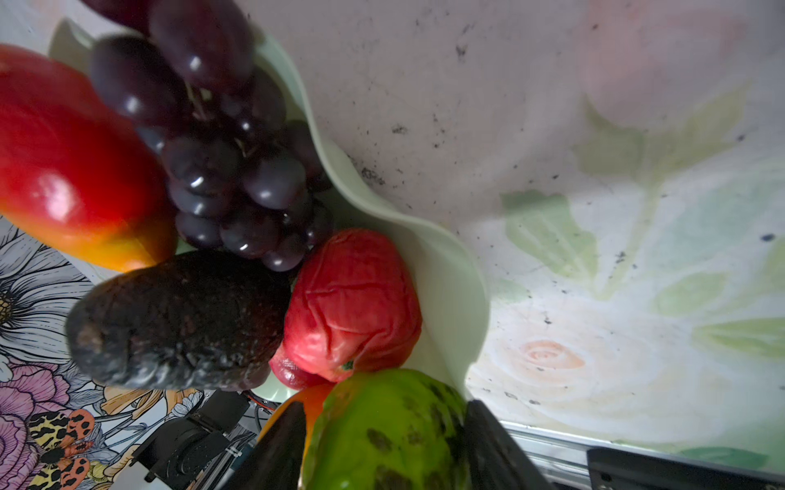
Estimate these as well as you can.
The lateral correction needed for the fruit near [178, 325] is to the left.
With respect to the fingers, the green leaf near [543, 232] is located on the right.
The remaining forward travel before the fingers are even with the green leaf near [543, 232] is 5.0 centimeters.
